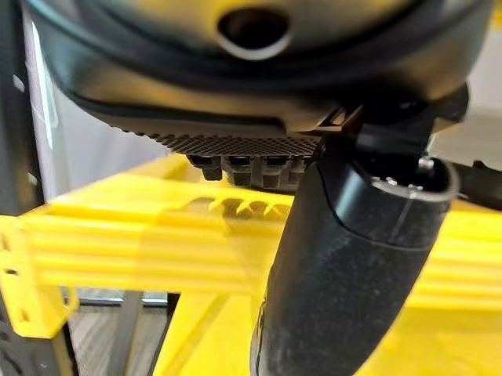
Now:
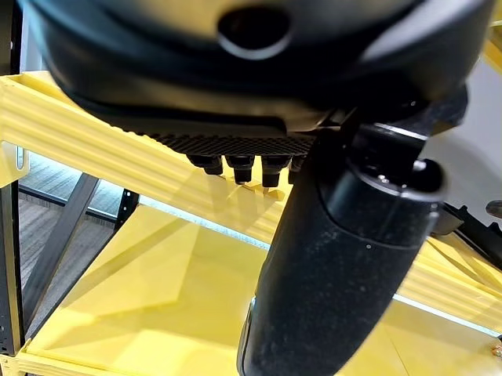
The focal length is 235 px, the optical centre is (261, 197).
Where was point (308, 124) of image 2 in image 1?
on the gripper
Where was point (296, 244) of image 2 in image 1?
on the gripper
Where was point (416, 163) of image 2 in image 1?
on the gripper
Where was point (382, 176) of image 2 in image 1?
moved
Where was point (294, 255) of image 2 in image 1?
on the gripper
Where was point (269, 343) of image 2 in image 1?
on the gripper
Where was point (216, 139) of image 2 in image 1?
on the gripper
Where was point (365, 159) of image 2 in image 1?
on the gripper
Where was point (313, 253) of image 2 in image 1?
on the gripper
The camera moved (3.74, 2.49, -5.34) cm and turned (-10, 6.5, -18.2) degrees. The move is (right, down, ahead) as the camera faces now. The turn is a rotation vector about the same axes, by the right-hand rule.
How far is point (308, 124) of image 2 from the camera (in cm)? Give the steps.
In image 1: it moves with the camera, so can't triangulate
Depth by eye ~ 6.2 cm
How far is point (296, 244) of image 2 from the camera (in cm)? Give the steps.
In image 1: it moves with the camera, so can't triangulate
Depth by eye ~ 7.3 cm
